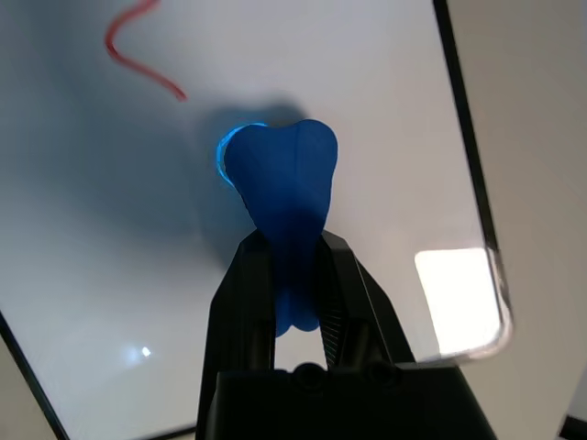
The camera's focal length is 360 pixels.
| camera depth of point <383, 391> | 6.5cm |
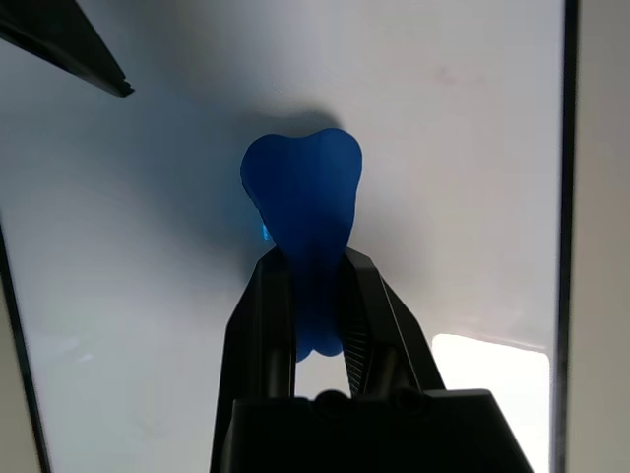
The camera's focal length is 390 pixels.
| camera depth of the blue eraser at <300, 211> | 12.5cm |
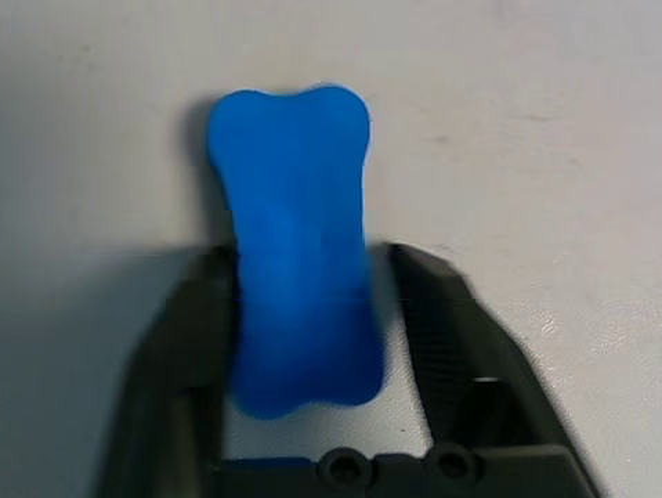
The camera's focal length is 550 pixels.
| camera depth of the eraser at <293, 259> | 12.4cm |
